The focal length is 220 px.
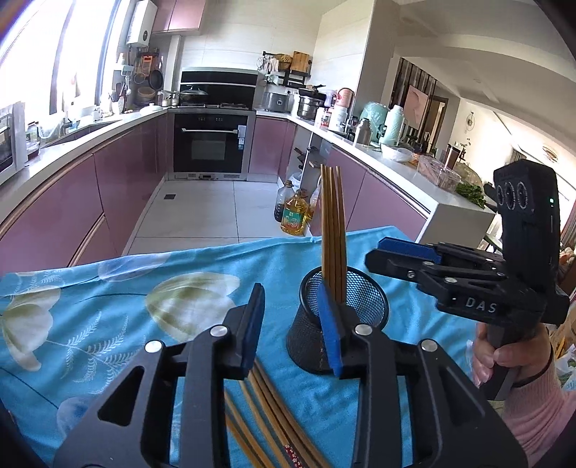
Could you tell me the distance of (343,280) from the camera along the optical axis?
0.718ft

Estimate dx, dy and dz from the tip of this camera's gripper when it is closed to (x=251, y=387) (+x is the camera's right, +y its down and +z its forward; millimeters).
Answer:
(-40, 127, 56)

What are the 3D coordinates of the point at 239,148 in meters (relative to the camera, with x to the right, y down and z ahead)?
(-0.529, -0.870, 2.157)

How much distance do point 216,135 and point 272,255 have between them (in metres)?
2.059

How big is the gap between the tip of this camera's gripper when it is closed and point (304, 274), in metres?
0.218

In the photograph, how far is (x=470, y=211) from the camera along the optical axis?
0.656m

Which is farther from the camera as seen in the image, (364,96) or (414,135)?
(414,135)

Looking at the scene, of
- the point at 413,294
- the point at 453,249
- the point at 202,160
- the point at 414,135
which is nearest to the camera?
the point at 453,249

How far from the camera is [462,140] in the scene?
10.799 feet

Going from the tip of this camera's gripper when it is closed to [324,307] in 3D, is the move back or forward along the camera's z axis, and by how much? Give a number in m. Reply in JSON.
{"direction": "back", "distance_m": 0.024}

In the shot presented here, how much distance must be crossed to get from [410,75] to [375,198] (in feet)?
11.140

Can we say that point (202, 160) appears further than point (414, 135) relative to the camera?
No

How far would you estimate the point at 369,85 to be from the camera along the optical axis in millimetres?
1417

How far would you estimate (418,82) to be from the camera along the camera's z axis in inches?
105.75

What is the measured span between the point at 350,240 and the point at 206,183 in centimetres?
209.3

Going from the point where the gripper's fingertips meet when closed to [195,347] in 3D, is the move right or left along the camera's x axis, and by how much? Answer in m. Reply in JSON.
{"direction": "left", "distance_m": 0.035}

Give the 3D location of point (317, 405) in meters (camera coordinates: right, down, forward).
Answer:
(0.029, 0.184, 0.181)

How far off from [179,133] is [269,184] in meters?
1.144

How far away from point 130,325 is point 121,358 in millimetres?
48

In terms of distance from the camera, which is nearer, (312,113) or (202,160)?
(312,113)

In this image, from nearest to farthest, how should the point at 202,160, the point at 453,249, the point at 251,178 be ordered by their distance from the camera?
the point at 453,249, the point at 202,160, the point at 251,178

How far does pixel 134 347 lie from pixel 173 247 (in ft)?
4.302

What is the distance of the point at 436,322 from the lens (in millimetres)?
292

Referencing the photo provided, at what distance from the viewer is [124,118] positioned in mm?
1120

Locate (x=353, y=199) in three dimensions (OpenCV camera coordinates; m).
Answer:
(0.317, -0.167, 1.081)

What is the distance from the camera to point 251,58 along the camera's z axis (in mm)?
2006

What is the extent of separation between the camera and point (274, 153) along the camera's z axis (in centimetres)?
230.3
